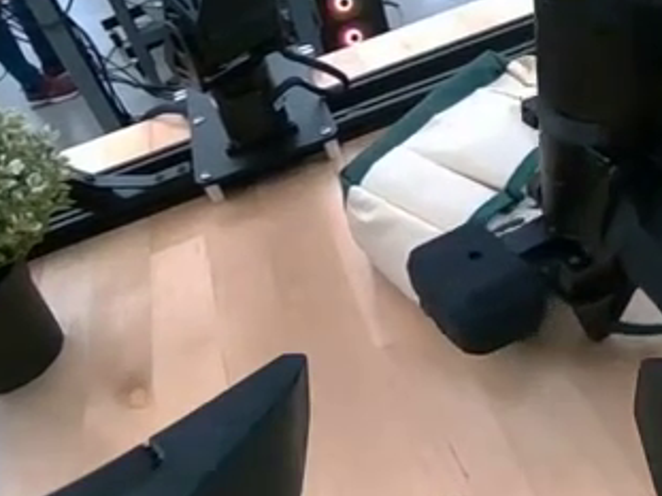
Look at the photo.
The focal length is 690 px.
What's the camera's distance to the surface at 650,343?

35.8 cm

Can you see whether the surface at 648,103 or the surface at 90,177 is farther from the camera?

the surface at 90,177

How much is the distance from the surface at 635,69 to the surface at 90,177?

48.9 cm

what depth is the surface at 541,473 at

32.3 cm

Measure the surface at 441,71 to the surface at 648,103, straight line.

41.9 cm

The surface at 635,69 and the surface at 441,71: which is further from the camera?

the surface at 441,71

